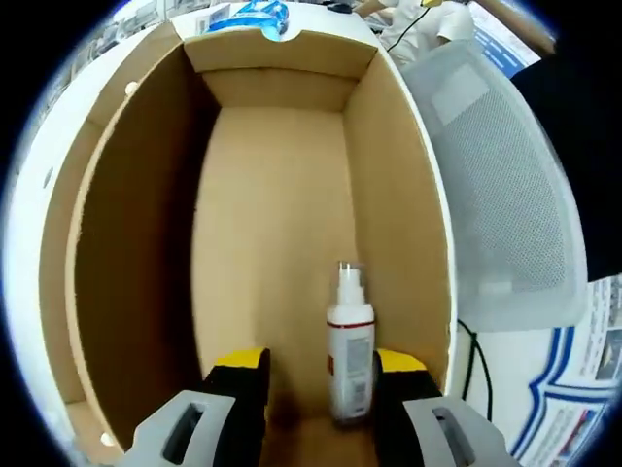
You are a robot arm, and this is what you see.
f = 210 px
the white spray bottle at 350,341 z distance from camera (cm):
11.4
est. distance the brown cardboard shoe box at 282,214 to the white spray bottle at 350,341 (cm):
9.9
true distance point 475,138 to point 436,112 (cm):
9.3
